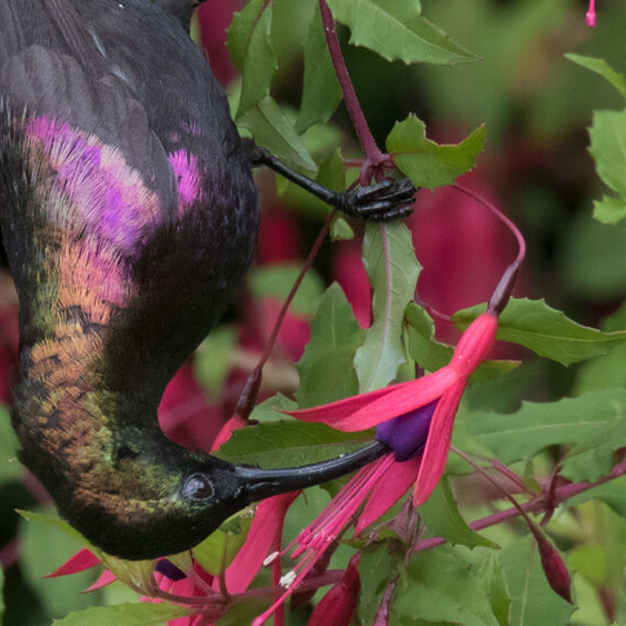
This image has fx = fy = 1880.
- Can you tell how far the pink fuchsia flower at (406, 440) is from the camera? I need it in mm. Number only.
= 277
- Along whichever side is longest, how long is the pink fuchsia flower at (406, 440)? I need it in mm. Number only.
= 58
